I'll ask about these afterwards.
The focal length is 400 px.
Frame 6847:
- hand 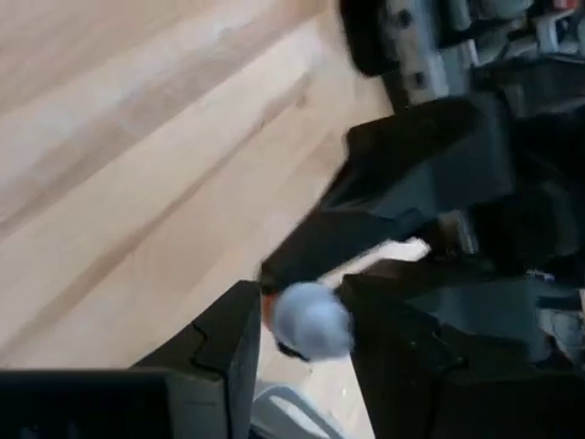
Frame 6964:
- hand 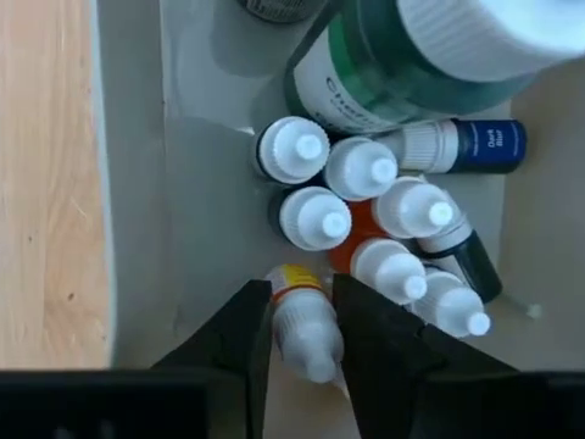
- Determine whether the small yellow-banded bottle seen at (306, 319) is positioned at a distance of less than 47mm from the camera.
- No
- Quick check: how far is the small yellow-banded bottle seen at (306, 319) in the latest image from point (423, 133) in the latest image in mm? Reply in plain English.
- The Euclidean distance from the small yellow-banded bottle seen at (306, 319) in the latest image to point (423, 133) in the latest image measures 67mm.
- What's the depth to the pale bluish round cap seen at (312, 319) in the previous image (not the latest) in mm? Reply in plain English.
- The pale bluish round cap seen at (312, 319) in the previous image (not the latest) sits 92mm from the camera.
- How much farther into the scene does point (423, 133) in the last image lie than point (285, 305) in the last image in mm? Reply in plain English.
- Depth-wise, point (423, 133) in the last image exceeds point (285, 305) in the last image by 25mm.
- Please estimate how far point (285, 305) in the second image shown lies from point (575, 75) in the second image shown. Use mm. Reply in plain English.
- Point (285, 305) in the second image shown and point (575, 75) in the second image shown are 112mm apart.
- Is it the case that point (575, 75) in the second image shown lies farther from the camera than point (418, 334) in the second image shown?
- Yes
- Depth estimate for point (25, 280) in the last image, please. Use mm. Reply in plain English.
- Seen from the camera, point (25, 280) in the last image lies at a depth of 129mm.
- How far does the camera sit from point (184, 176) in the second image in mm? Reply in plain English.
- Measured from the camera, point (184, 176) in the second image is 133mm away.
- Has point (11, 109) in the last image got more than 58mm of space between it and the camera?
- Yes
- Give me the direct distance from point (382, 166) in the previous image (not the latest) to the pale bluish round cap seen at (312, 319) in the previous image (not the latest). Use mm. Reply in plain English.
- The pale bluish round cap seen at (312, 319) in the previous image (not the latest) lies at a distance from point (382, 166) in the previous image (not the latest) of about 67mm.
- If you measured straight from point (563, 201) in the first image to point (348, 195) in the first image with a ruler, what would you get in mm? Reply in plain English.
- A straight line from point (563, 201) in the first image to point (348, 195) in the first image would be 63mm long.
